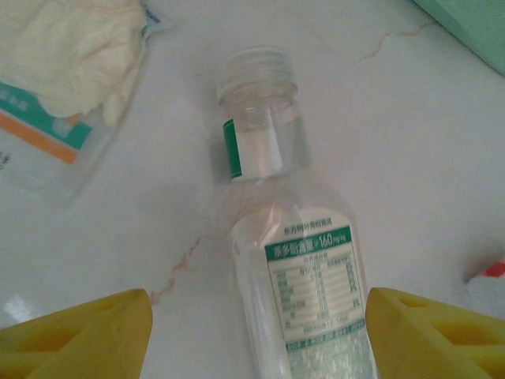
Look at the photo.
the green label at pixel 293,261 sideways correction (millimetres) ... right 14
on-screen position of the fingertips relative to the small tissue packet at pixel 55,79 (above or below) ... below
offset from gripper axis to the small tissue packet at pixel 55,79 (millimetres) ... left 101, then up 55
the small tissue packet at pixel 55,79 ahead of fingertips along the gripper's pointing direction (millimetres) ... 92
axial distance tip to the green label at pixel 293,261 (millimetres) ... 29
